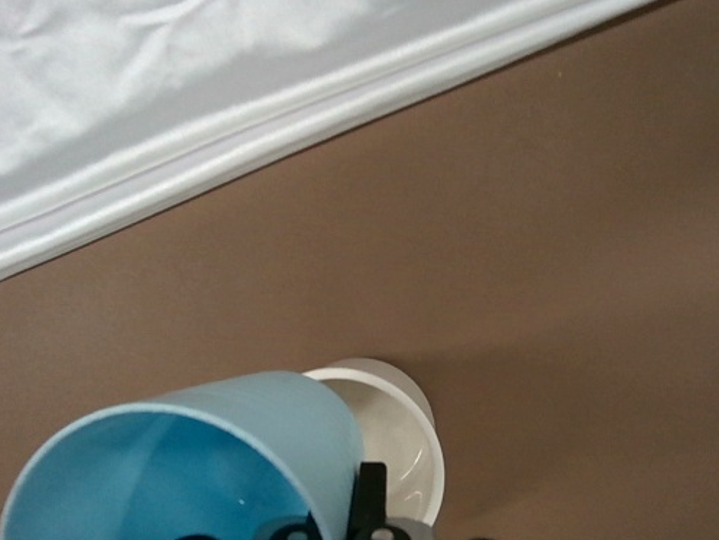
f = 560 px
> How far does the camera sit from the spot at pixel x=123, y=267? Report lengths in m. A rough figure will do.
0.35 metres, roughly.
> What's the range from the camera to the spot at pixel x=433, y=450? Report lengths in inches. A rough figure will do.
Its depth is about 10 inches.
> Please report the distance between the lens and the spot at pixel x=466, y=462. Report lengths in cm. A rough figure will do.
The depth is 32 centimetres.
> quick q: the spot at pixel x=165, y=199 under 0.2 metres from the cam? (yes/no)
no
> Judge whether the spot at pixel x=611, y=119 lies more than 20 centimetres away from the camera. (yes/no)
yes
